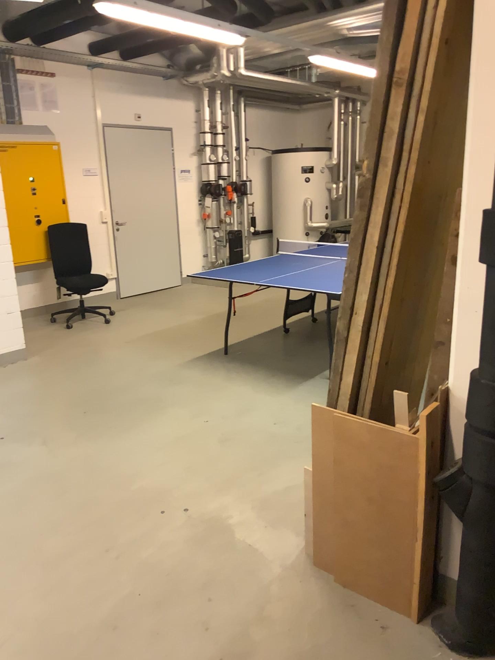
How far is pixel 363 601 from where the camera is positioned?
2.02m

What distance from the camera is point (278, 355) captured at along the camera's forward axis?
190 inches

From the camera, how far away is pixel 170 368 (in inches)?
180

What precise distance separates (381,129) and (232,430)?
2.19m

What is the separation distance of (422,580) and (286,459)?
4.04 ft

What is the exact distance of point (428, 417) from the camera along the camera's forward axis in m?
1.84

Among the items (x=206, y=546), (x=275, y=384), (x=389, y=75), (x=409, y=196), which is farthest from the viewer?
(x=275, y=384)

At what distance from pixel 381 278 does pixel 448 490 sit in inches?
28.5

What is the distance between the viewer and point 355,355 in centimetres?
202

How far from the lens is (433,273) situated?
1.99m

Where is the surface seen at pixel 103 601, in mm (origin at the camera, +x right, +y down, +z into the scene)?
(-541, 1049, 2062)

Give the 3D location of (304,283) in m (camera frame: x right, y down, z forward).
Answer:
(0.45, -0.31, 4.30)

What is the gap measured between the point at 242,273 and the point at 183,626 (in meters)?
3.16

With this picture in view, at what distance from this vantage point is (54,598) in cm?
208

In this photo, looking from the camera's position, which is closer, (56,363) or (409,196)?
(409,196)

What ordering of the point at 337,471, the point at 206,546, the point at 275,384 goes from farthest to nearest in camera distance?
1. the point at 275,384
2. the point at 206,546
3. the point at 337,471

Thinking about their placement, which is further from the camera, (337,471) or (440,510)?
(337,471)

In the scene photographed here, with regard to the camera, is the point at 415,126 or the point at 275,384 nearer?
the point at 415,126

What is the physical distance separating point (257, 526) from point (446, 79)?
76.3 inches

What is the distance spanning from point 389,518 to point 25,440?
93.2 inches

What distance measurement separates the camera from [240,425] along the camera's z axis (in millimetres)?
3492

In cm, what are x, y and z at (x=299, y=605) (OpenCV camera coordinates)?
(19, 104, 200)

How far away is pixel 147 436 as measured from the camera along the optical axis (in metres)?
3.39
